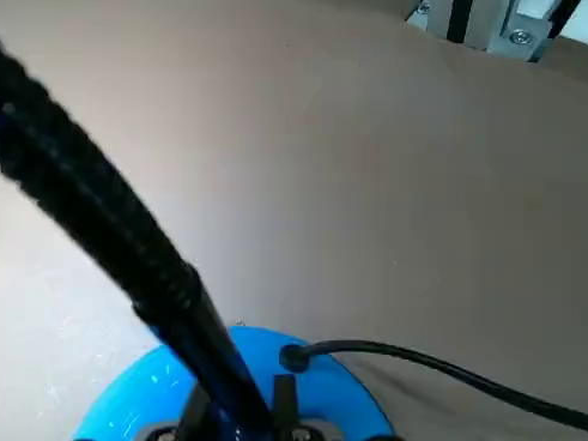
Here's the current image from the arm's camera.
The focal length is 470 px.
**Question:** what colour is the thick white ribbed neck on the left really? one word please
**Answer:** black

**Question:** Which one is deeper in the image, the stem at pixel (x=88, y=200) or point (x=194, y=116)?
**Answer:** Point (x=194, y=116)

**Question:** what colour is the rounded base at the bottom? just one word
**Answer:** blue

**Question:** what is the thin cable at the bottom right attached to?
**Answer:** the rounded base

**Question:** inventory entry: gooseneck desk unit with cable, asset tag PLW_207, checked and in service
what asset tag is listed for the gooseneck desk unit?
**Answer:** the asset tag listed is PLW_207.

